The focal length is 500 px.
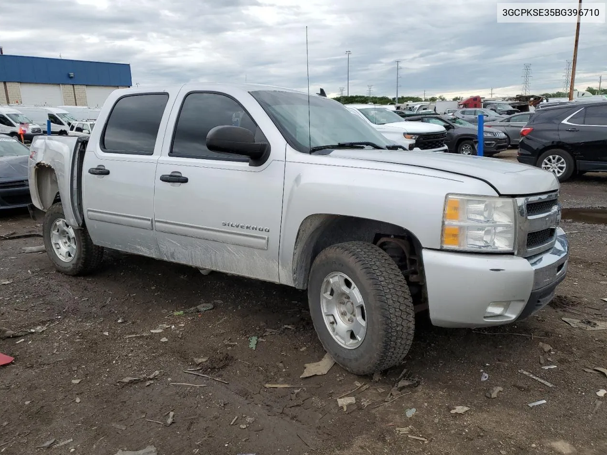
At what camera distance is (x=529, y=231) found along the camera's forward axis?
111 inches

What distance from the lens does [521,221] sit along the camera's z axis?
108 inches

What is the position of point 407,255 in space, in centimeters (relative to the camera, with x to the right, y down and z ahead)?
(63, 17, 307)

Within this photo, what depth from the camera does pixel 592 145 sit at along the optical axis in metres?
10.1

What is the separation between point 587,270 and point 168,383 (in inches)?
169

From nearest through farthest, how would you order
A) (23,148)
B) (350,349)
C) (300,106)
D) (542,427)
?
(542,427) → (350,349) → (300,106) → (23,148)

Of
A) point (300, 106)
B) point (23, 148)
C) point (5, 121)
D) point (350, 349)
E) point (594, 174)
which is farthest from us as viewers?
point (5, 121)

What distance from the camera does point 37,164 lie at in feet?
17.2

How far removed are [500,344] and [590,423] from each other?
0.94 meters

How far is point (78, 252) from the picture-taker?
498 centimetres

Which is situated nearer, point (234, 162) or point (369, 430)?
point (369, 430)

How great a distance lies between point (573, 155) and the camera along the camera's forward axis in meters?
10.5

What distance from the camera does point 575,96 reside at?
39379 millimetres

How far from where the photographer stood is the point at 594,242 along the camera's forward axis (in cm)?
622

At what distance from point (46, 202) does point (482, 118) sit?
678 cm

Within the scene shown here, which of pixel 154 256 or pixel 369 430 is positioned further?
pixel 154 256

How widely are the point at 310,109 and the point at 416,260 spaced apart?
156 centimetres

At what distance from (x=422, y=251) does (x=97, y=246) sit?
3.56 m

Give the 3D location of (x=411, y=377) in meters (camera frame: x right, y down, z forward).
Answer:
(0.68, 0.94, 3.13)

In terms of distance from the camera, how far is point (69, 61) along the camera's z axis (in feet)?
170

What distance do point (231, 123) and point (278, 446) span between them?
7.45 feet

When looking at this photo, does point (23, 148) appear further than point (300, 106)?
Yes

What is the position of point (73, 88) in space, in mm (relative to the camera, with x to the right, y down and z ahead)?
(-24252, -14602, 52681)
